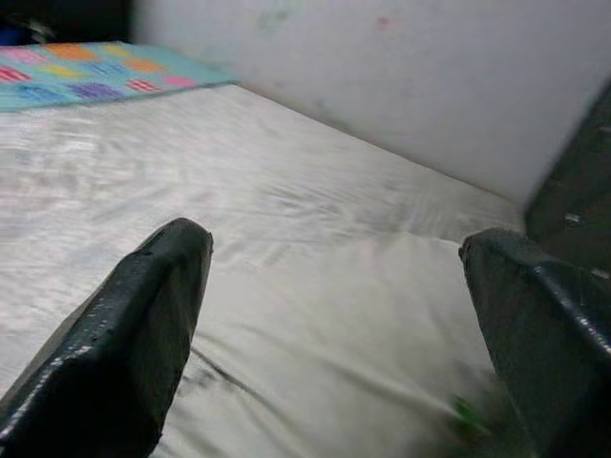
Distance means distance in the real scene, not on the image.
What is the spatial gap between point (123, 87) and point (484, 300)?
144.6 cm

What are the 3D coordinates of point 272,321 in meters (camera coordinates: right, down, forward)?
(-0.038, 0.106, 0.430)

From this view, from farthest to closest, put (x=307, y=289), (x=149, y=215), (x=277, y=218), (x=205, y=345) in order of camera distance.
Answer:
(x=277, y=218) → (x=149, y=215) → (x=307, y=289) → (x=205, y=345)

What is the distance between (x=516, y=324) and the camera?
7.9 cm

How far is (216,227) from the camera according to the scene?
0.80 meters

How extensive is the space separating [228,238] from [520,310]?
733mm

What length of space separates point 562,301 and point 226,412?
35.1 centimetres

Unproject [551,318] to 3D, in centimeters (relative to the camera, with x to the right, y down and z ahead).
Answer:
(4.2, 1.6, 6.7)

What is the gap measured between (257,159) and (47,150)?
1.639 feet

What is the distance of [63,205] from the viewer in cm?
72.8

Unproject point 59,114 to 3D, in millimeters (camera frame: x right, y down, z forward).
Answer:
(-650, -292, 1028)

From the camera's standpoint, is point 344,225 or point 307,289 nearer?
point 307,289

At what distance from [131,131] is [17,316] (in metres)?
0.66

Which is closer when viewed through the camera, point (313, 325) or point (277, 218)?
point (313, 325)

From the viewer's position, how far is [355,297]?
483mm

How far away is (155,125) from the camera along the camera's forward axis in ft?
3.67

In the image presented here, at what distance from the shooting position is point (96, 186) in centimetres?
80.4

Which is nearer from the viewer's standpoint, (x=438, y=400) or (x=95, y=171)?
(x=438, y=400)

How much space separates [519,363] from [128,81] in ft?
4.98

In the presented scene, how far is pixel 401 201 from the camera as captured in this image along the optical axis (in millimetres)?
1133

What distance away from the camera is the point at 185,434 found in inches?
13.94

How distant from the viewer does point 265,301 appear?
1.504 feet

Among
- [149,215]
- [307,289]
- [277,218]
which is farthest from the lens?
[277,218]
